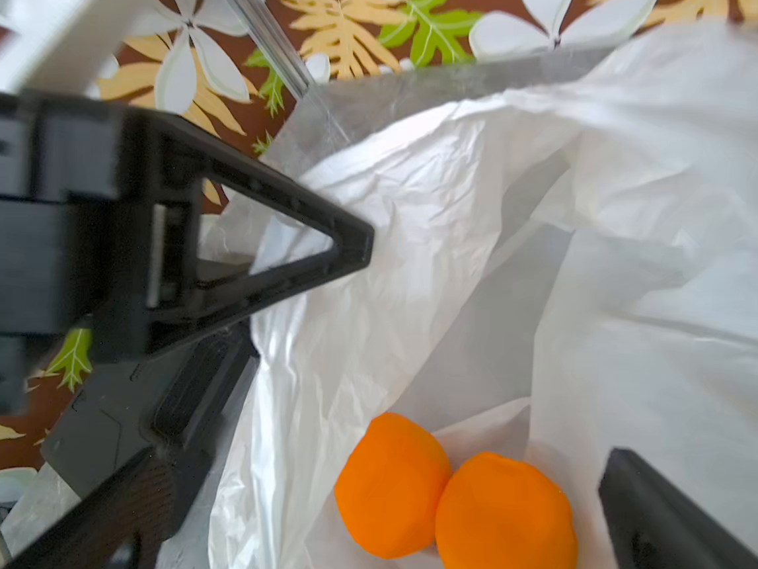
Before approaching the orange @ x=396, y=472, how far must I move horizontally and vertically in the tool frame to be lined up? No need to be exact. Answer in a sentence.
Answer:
It's 1 cm right and 17 cm down in the gripper's frame.
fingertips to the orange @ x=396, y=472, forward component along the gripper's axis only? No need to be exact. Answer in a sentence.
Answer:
Along the tool axis, the orange @ x=396, y=472 sits beyond the tool tip by 12 cm.
